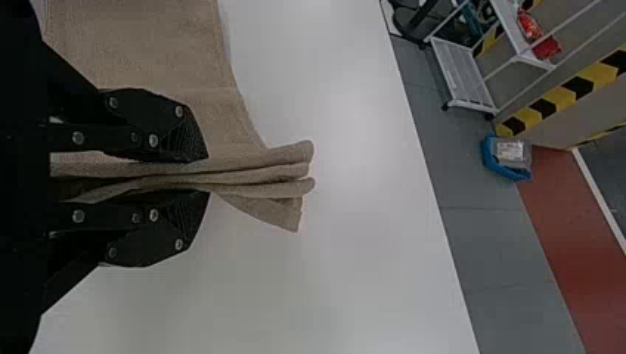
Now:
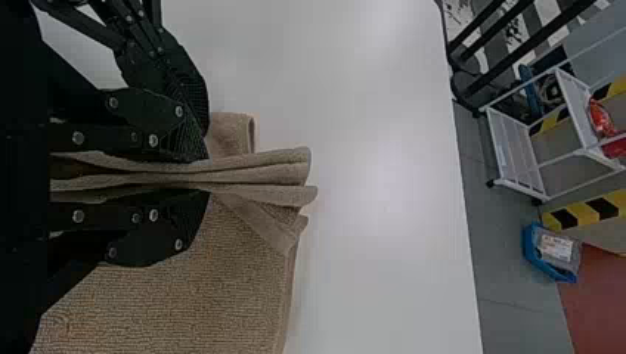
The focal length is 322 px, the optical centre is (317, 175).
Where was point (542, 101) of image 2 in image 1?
[479, 22]
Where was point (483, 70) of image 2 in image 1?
[421, 2]
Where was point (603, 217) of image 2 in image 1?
[545, 116]
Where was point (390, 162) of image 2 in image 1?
[333, 56]
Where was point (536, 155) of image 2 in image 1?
[481, 73]
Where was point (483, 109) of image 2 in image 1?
[427, 40]
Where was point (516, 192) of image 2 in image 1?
[469, 110]
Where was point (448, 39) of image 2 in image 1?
out of view
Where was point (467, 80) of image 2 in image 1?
[408, 15]
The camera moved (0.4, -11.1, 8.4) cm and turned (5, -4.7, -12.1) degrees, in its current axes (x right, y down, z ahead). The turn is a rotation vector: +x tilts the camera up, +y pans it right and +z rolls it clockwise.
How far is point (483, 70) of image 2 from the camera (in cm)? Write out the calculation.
Match in image 1: (421, 2)
Lens distortion: small
With the camera's turn undone = (421, 2) rotated by (-5, 4.7, 12.1) degrees = (477, 59)
Shift in y = 59 − 70 = -11 px
Pixels from centre = 59 − 175 = -116 px
Depth = (focal length × move down − pixels from centre × move ahead) ÷ shift = (322 × (-11.1) − (-116) × 8.4) ÷ (-11) = (-3574.2 − (-974.4)) ÷ (-11) = -2599.8 ÷ (-11) = 236.3 cm
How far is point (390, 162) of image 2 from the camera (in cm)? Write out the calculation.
Match in image 1: (333, 56)
Lens distortion: small
With the camera's turn undone = (333, 56) rotated by (-5, 4.7, 12.1) degrees = (380, 94)
Shift in y = 94 − 162 = -68 px
Pixels from centre = 94 − 175 = -81 px
Depth = (focal length × move down − pixels from centre × move ahead) ÷ shift = (322 × (-11.1) − (-81) × 8.4) ÷ (-68) = (-3574.2 − (-680.4)) ÷ (-68) = -2893.8 ÷ (-68) = 42.6 cm
